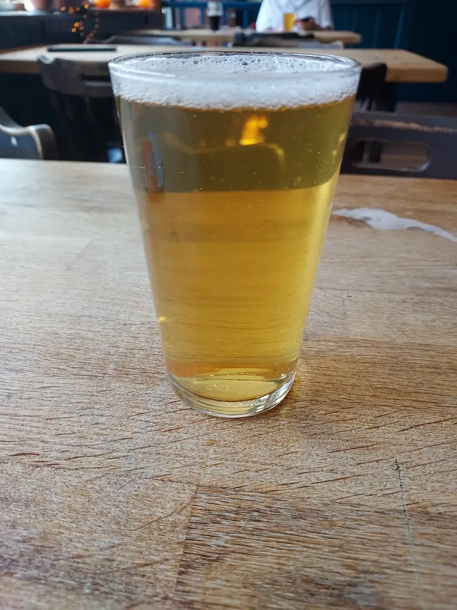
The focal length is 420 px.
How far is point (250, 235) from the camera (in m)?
0.151
